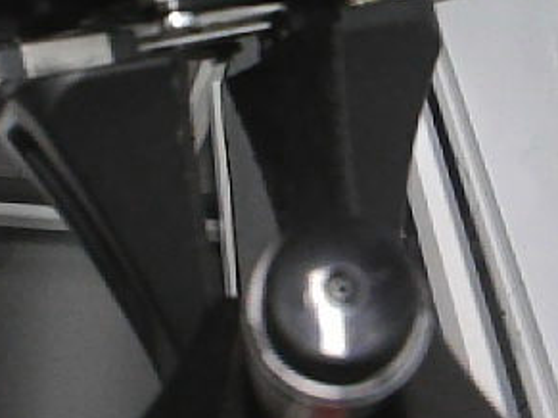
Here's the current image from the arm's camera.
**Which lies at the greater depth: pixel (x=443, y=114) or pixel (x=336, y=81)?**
pixel (x=443, y=114)

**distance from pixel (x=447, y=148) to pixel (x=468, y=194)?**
5.9 centimeters

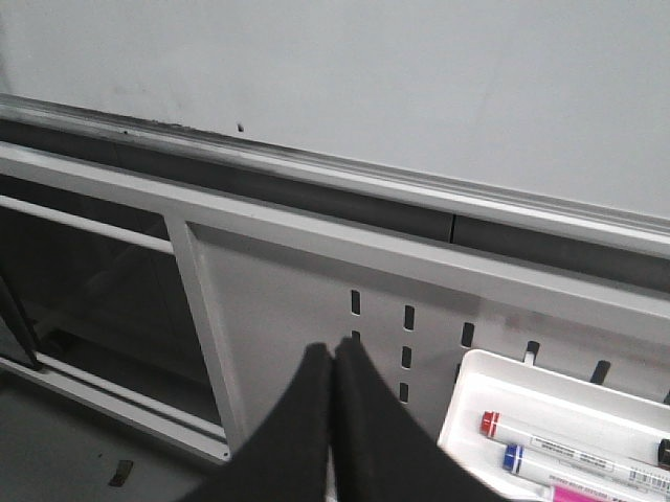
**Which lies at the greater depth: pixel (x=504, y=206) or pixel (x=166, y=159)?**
pixel (x=166, y=159)

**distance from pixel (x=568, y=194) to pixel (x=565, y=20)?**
8.9 centimeters

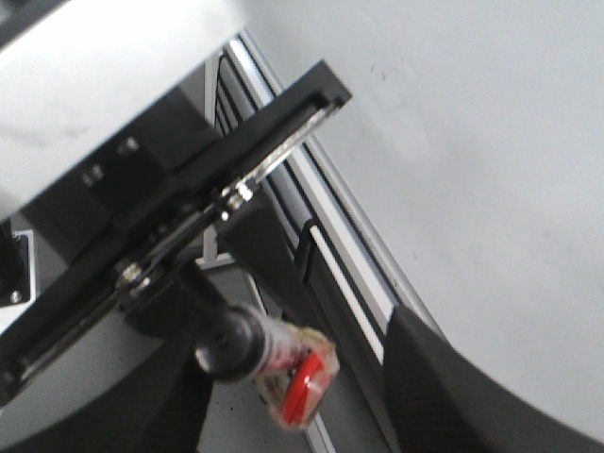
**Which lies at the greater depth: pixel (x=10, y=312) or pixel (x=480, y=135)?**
pixel (x=10, y=312)

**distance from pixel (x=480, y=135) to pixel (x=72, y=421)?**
27.4 centimeters

